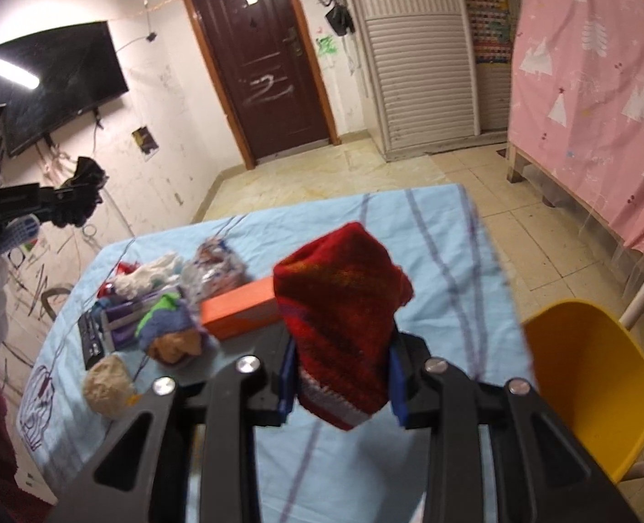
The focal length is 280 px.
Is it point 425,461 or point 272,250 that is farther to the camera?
point 272,250

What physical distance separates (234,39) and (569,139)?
7.957 feet

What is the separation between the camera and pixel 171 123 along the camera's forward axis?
5.768 ft

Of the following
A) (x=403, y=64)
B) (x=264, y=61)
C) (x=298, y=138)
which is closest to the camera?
(x=403, y=64)

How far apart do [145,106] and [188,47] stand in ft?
2.507

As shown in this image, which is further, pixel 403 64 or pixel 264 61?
pixel 264 61

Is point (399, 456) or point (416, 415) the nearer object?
point (416, 415)

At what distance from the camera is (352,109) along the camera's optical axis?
7.089 feet

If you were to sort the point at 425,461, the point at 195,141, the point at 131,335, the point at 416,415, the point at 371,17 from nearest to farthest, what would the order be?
the point at 416,415 < the point at 425,461 < the point at 131,335 < the point at 371,17 < the point at 195,141

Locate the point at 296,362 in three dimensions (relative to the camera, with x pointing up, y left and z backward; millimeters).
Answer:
(-35, 9, -91)

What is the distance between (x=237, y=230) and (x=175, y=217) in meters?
1.709

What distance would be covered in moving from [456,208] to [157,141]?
6.579 feet

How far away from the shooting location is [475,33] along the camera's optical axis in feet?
3.939

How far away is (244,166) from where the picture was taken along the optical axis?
2.489 metres

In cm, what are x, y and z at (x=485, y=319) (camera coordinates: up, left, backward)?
(-3.8, -10.0, -15.1)

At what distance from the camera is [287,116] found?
2.212 m

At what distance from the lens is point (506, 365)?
12.6 cm

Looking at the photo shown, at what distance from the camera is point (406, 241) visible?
8.54 inches

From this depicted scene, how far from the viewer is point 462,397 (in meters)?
0.063

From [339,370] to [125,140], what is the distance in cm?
180.9

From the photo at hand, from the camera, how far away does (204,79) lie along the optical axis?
187.8 centimetres

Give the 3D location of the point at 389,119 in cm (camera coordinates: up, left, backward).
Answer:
(94.4, -43.9, -165.8)

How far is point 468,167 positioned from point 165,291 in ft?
6.081
